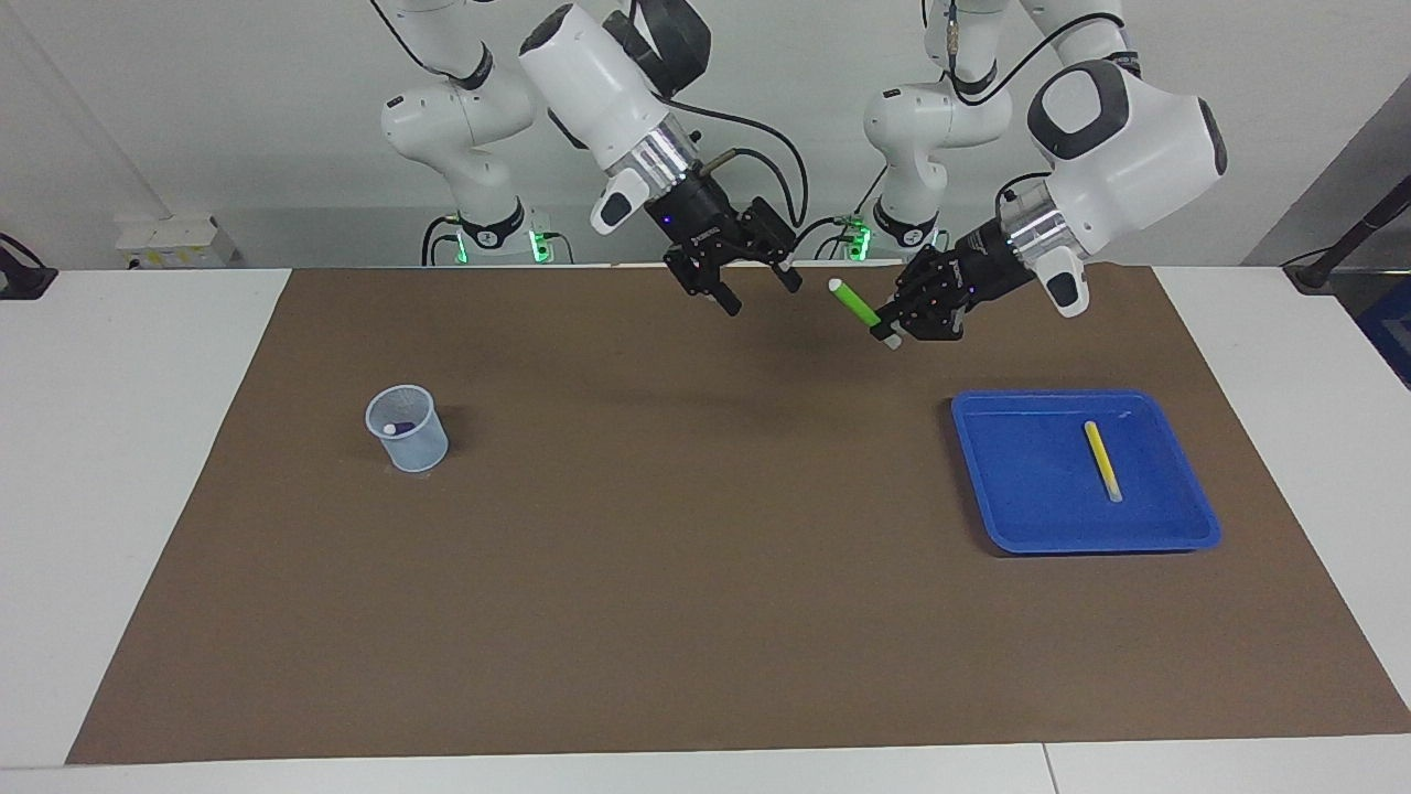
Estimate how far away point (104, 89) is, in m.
1.56
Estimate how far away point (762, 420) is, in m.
1.05
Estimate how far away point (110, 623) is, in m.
0.85
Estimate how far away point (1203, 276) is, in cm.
125.6
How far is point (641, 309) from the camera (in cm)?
117.7
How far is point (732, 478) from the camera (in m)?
0.99
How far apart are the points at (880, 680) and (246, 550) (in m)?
0.85
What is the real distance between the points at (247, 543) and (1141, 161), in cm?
112.6
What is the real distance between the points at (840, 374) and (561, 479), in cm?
47.3
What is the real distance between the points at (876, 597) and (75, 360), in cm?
129.8
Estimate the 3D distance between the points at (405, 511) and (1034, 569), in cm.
87.0
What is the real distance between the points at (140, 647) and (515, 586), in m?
0.46
